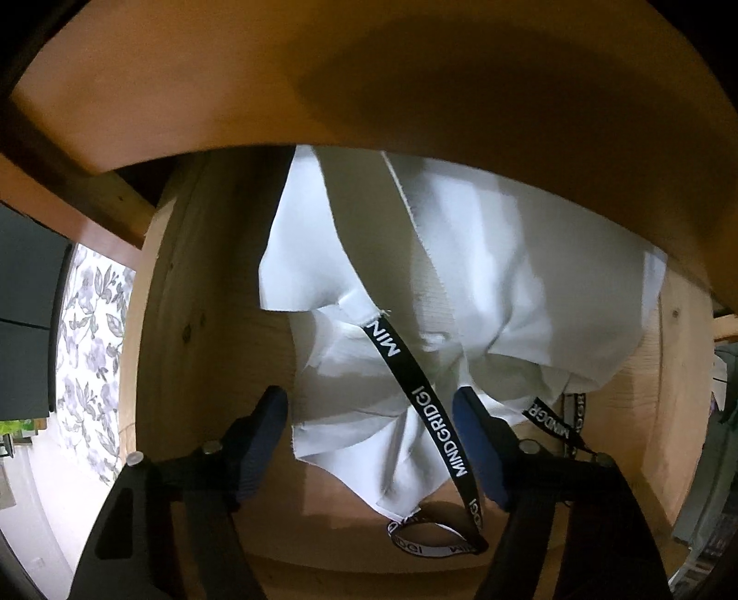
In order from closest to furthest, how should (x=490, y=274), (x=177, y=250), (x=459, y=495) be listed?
(x=177, y=250), (x=490, y=274), (x=459, y=495)

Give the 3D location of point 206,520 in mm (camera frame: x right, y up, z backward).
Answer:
(-39, -49, -47)

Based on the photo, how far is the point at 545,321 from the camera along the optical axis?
113 millimetres

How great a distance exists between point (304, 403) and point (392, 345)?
0.172 ft

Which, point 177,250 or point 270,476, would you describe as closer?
point 177,250

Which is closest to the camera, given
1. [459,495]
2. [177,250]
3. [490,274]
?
[177,250]

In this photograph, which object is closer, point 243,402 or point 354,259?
point 354,259

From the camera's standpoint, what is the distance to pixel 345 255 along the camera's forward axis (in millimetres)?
96

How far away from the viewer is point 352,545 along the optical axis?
121 mm

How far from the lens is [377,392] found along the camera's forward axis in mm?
127

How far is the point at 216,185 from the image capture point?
101mm

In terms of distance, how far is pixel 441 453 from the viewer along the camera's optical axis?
12.4 centimetres

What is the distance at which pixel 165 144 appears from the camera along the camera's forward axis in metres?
0.042

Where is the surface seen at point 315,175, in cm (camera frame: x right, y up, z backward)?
(-1.7, 4.7, -8.4)

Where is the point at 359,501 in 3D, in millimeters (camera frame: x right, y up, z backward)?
(-5, -96, -126)

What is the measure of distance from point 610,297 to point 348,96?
0.134m

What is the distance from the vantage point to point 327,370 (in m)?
0.130

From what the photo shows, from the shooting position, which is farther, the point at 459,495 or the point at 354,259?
the point at 459,495

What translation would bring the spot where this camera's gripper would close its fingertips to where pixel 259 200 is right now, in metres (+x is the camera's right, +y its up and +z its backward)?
(-0.061, 0.100, -0.010)

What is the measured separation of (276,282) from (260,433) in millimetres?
56

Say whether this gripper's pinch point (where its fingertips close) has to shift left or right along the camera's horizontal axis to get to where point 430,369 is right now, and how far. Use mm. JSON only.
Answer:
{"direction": "right", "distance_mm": 28}

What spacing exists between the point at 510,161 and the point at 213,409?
0.149m

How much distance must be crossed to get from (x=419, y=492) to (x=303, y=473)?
59 millimetres

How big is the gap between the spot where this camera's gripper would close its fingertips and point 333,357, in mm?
23

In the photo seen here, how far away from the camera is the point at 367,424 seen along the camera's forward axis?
118 mm

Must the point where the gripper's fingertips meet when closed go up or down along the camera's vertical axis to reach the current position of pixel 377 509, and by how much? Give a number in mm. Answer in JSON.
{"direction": "down", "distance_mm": 57}

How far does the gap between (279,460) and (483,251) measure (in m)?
0.137
